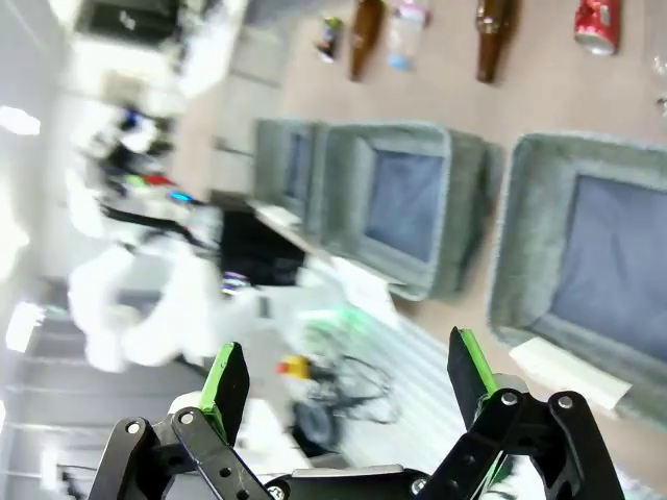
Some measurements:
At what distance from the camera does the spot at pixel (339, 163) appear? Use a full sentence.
The range from the camera to the spot at pixel (339, 163) is 57.5 centimeters.
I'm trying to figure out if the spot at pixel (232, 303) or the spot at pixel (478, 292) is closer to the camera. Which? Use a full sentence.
Between the spot at pixel (232, 303) and the spot at pixel (478, 292), the one more in the foreground is the spot at pixel (478, 292).
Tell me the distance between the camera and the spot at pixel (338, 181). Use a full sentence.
From where the picture was taken, the spot at pixel (338, 181) is about 58.7 centimeters away.
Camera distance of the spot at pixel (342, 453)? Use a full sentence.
The z-distance from the camera to the spot at pixel (342, 453) is 83.4 centimeters.
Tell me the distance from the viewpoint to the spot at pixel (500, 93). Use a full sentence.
Measured from the camera, the spot at pixel (500, 93) is 41.3 centimeters away.
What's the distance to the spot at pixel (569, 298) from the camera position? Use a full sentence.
The estimated depth of the spot at pixel (569, 298) from the camera is 34.0 centimeters.
